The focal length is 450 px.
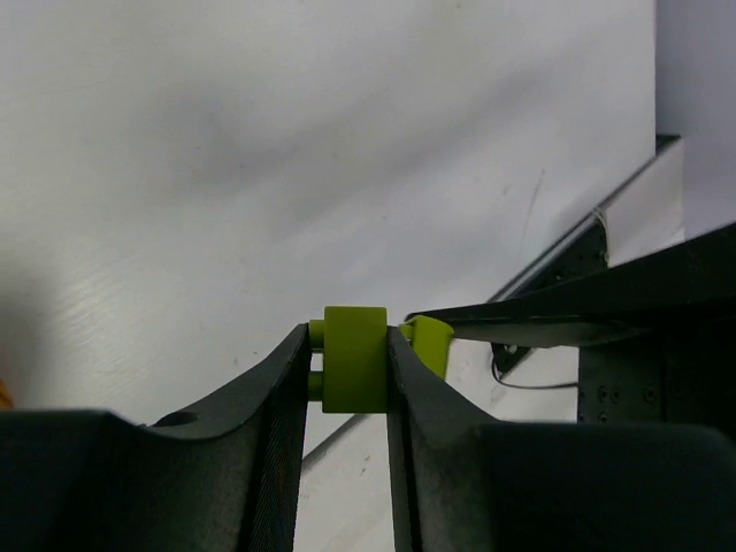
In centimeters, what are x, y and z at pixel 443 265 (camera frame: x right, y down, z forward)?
(6.5, -1.2, 38.4)

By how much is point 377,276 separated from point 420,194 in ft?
0.23

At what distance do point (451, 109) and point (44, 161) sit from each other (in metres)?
0.27

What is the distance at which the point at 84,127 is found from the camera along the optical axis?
0.21 m

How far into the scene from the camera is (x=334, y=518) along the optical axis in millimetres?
383

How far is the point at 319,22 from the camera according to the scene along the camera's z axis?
0.879 feet

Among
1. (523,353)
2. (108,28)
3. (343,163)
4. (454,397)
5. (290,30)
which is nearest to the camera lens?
(454,397)

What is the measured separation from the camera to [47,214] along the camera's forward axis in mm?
216

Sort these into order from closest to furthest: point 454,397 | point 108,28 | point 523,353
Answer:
point 454,397, point 108,28, point 523,353

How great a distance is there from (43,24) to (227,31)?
83 mm

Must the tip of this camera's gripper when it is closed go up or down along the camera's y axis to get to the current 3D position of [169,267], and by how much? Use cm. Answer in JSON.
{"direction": "up", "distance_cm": 2.4}

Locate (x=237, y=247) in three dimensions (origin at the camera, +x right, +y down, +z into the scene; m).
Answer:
(-0.079, -0.019, 0.276)

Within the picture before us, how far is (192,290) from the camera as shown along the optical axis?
267 mm

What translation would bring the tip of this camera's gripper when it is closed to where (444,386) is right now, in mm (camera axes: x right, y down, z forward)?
(22, 5, -55)

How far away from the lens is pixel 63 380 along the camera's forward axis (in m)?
0.24

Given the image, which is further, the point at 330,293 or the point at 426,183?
the point at 426,183

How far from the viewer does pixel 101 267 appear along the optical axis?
236mm

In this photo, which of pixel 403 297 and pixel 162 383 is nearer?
pixel 162 383

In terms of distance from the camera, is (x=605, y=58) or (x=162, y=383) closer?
(x=162, y=383)

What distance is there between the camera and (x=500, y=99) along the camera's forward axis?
0.37 meters

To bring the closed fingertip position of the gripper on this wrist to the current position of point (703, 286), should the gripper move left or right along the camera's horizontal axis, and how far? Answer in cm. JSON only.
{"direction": "right", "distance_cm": 9.3}

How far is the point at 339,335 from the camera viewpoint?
0.13 meters

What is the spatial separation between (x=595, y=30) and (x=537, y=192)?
16.0cm

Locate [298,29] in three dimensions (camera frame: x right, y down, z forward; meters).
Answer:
(-0.040, -0.146, 0.262)

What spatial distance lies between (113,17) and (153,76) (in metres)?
0.03

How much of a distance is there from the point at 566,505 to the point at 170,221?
25.5 centimetres

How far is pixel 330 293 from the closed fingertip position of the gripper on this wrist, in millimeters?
177
